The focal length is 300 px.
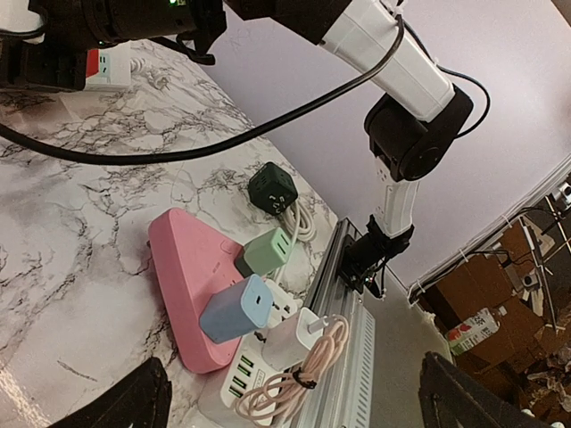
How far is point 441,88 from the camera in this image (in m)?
0.272

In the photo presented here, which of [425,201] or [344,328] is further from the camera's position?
[425,201]

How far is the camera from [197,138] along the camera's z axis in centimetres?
46.9

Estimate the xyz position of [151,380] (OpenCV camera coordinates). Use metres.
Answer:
(-0.045, 0.052, 0.081)

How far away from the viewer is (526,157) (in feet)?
2.126

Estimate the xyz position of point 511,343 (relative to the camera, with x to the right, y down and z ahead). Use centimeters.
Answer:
(189.3, 106.2, 196.5)

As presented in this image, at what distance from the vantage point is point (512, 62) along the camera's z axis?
1.926 ft

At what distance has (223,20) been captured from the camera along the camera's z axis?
0.155m

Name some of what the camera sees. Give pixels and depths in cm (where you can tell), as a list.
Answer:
- black cube adapter (271, 190): 45.8 cm
- coiled pink cable (293, 383)
- green charger (265, 252): 26.8 cm

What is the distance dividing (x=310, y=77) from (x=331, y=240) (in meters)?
0.439

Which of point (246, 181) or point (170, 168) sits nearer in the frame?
point (170, 168)

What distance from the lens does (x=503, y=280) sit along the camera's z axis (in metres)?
1.834

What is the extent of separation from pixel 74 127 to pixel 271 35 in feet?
2.144

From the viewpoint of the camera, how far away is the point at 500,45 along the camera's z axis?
1.908ft

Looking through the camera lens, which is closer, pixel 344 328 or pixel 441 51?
pixel 344 328

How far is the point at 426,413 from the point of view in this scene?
3.23 inches

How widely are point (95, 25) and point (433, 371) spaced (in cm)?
23.5

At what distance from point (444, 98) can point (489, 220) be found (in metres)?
0.603
